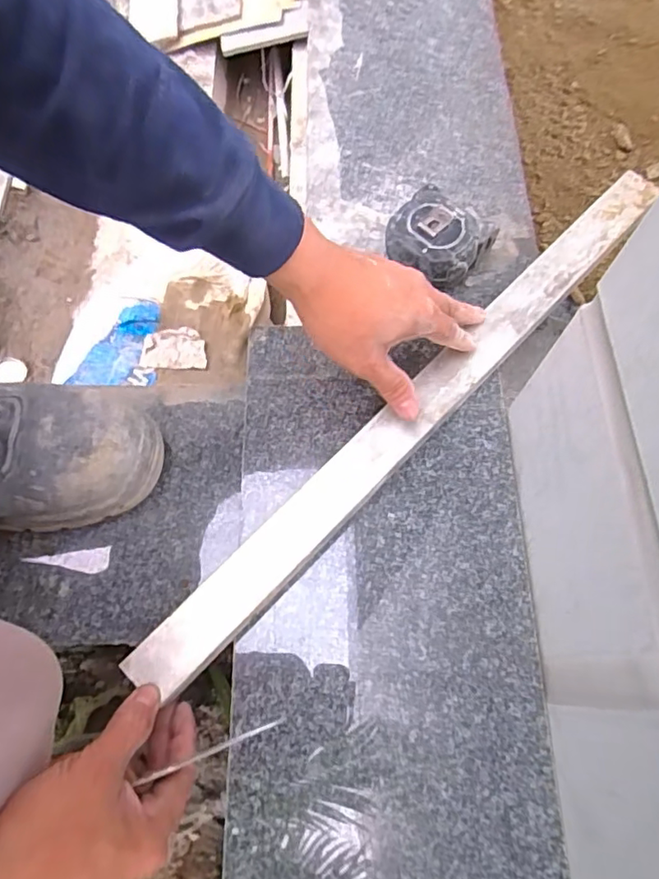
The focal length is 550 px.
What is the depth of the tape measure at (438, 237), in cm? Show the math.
Opposite edges: (391, 215), (473, 265)
Real span ≈ 8.9 cm
Apparent span = sqrt((473 - 391)^2 + (265 - 215)^2) = 96 px
Distance = focal length * real span / apparent span = 550 * 8.9 / 96 = 51.0 cm
